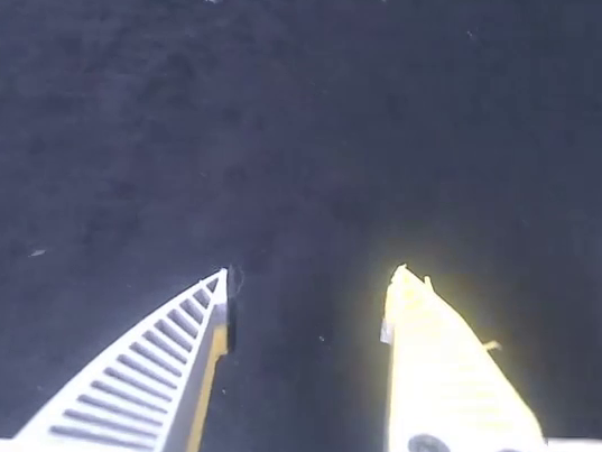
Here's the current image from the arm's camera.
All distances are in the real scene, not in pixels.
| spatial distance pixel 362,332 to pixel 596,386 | 8 centimeters |
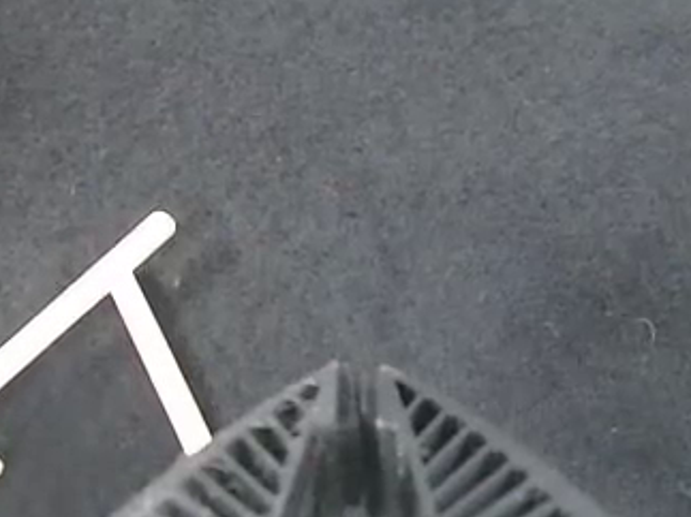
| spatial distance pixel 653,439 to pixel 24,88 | 16 centimeters |
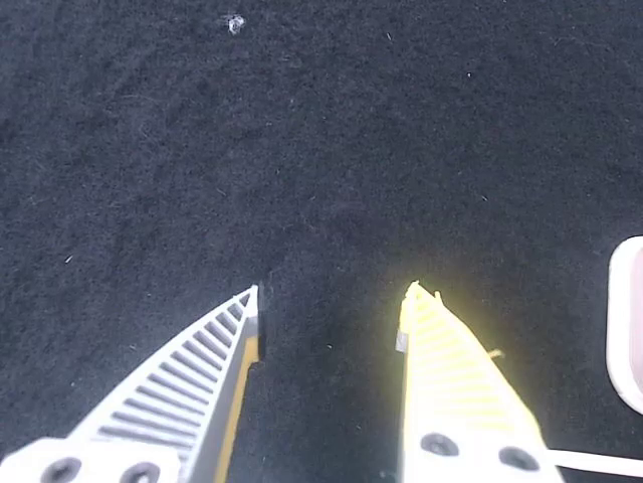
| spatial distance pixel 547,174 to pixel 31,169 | 21 centimeters |
